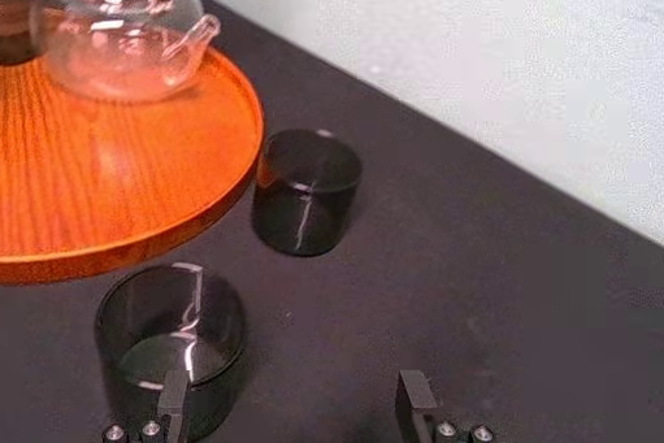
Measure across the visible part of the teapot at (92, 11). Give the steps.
Actual span ≈ 13.3 cm
Edges: (30, 17), (201, 3)
Span in the image = √((201 - 30)² + (17 - 3)²) = 172 px
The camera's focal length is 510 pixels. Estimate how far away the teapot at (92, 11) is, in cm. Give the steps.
Distance from the camera = focal length · actual span / span in the image = 510 · 13.3 / 172 = 39.4 cm
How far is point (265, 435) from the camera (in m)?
0.25
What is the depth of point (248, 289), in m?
0.31
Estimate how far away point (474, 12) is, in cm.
43.8
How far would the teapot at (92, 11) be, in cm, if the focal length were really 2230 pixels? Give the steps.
Distance from the camera = focal length · actual span / span in the image = 2230 · 13.3 / 172 = 172.4 cm
